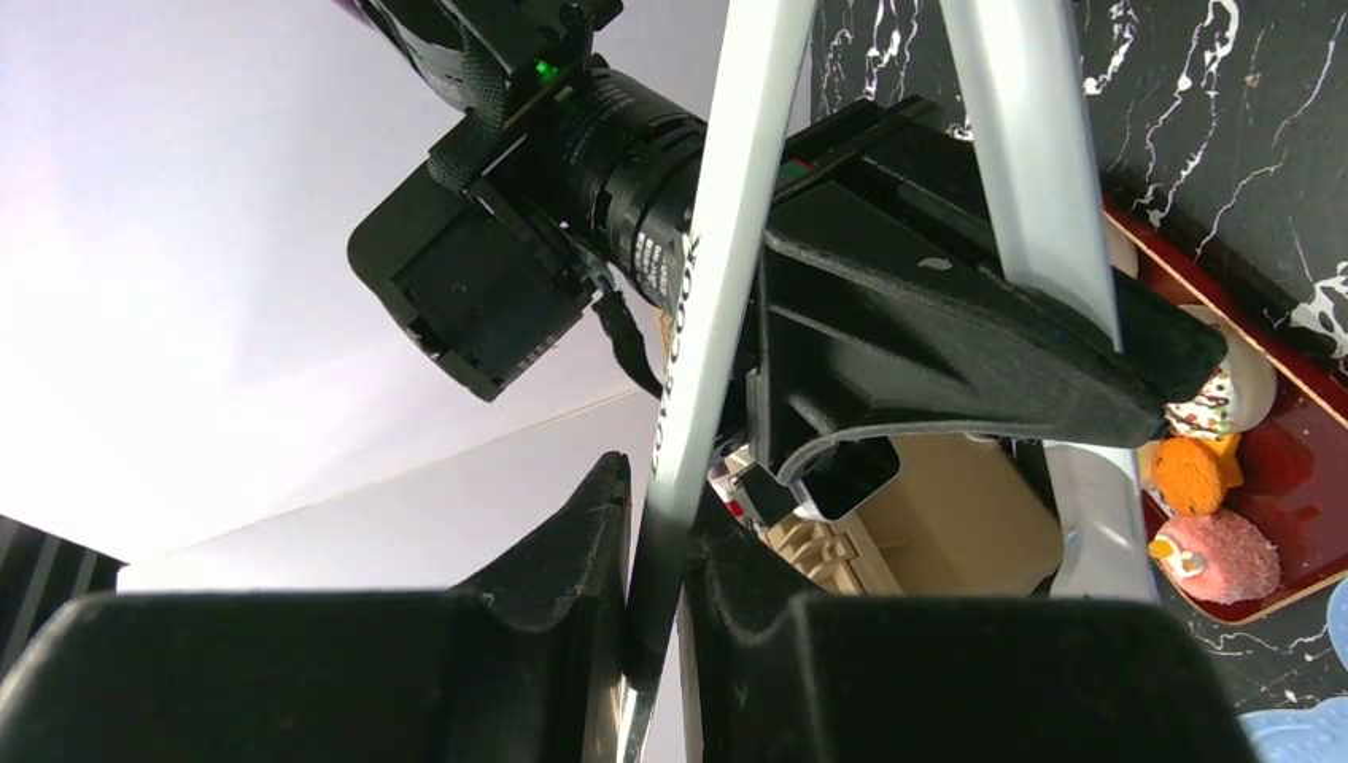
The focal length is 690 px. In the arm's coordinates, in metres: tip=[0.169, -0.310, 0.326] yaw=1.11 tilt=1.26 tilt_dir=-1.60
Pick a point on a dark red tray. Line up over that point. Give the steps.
Dark red tray: pixel (1289, 499)
Where the gripper would land: (905, 382)
Error right in the image: about 0.087 m
Error up in the image: about -0.193 m
Image right, in the arm's axes = (cos(yaw), sin(yaw)) = (cos(1.11), sin(1.11)) = (0.445, 0.896)
Image up, in the arm's axes = (-sin(yaw), cos(yaw)) = (-0.896, 0.445)
Move = error right * image right + error up * image up = 0.087 * (0.445, 0.896) + (-0.193) * (-0.896, 0.445) = (0.212, -0.008) m
Target = tip + move = (0.169, -0.310) + (0.212, -0.008) = (0.381, -0.318) m
Length of the move = sqrt(0.212^2 + (-0.008)^2) = 0.212 m
Lined up to begin with (within 0.02 m)? 0.212 >= 0.02, so no
